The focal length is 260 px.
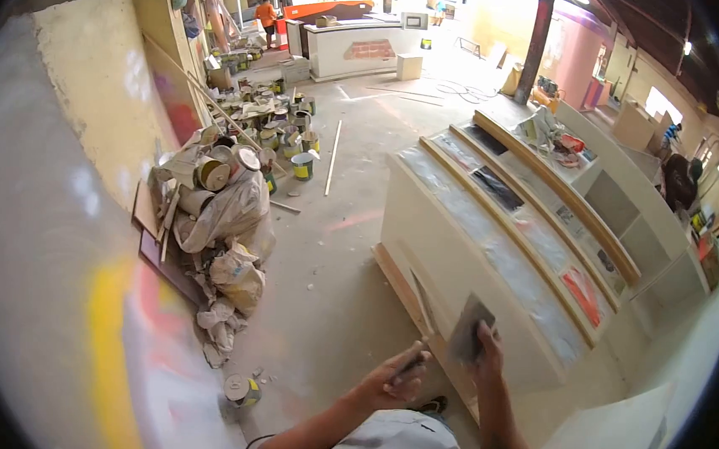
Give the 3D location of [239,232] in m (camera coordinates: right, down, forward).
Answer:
(-0.650, 0.050, 1.304)

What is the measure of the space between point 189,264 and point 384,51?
13.499 feet

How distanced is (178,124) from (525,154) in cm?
257.4

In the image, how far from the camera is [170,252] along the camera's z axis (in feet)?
3.518

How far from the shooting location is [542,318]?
0.652 meters

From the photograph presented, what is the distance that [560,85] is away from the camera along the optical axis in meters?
3.218

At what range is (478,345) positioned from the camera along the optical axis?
0.361m

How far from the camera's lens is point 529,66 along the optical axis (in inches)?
118.10

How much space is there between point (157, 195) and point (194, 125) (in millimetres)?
972

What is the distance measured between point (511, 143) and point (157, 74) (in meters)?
2.406

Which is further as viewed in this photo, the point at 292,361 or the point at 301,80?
the point at 301,80

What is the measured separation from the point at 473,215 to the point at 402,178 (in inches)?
14.14

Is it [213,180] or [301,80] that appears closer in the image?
[213,180]

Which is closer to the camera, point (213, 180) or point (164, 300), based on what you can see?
point (164, 300)

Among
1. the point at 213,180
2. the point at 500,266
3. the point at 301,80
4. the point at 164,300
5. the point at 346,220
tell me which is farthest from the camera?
the point at 301,80

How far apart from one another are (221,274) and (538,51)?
16.143 ft

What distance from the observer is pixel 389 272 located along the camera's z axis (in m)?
1.634

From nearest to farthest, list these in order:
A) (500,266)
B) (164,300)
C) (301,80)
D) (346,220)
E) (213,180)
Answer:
(500,266) < (164,300) < (213,180) < (346,220) < (301,80)

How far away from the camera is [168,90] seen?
141.2cm

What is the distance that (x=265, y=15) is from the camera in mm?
4226

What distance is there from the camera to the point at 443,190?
3.310 feet

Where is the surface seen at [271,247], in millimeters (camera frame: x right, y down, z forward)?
(-611, 168, 1739)

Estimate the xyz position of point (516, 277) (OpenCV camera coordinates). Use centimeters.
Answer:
(54.2, 19.1, 76.0)
